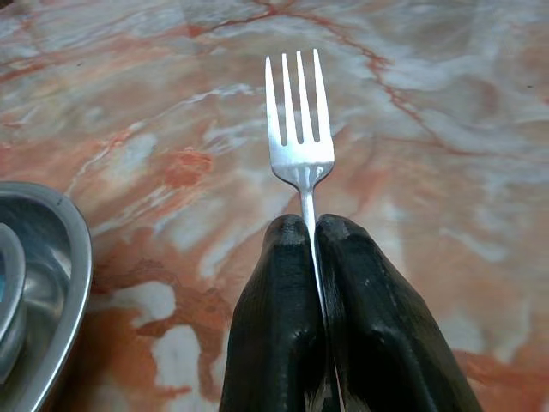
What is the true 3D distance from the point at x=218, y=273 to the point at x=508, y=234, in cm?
It comes to 15 centimetres.
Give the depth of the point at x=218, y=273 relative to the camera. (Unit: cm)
About 18 centimetres.
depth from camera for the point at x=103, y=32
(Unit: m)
Around 0.47 metres.
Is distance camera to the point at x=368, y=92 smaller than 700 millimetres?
yes
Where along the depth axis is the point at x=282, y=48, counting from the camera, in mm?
I'd say 354 millimetres.
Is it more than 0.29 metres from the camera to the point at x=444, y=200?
no
